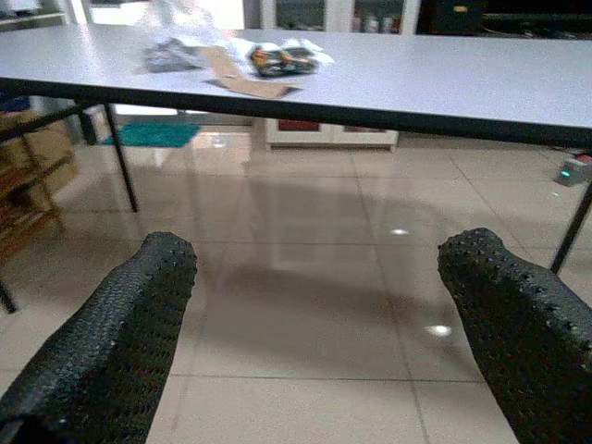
the spot at pixel x=557, y=421 distance to camera: 6.3 centimeters
closer: the spot at pixel x=312, y=397 or the spot at pixel x=485, y=318: the spot at pixel x=485, y=318
range to the dark printed packet at x=282, y=59: 50.6 centimeters
the spot at pixel x=18, y=384 or the spot at pixel x=162, y=304 in front: the spot at pixel x=18, y=384
the spot at pixel x=161, y=44 depth (from camera): 53.8 centimeters
estimated 3D distance, the dark printed packet at x=282, y=59 to the spot at pixel x=557, y=421: 51.3 centimeters
